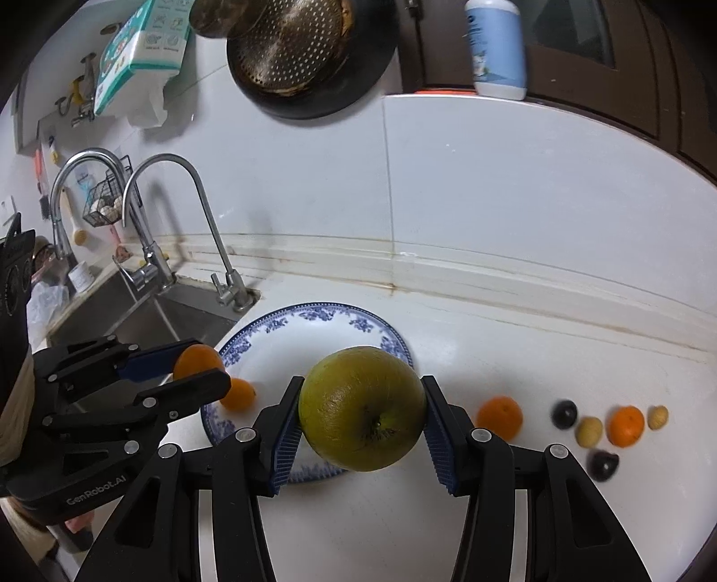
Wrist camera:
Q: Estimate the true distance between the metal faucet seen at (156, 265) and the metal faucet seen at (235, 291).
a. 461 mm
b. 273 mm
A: b
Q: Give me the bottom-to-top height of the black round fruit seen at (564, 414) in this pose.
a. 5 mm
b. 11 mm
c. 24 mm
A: c
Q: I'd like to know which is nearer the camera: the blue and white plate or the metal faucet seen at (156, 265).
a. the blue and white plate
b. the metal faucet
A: a
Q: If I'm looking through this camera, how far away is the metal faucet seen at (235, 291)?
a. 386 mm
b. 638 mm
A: a
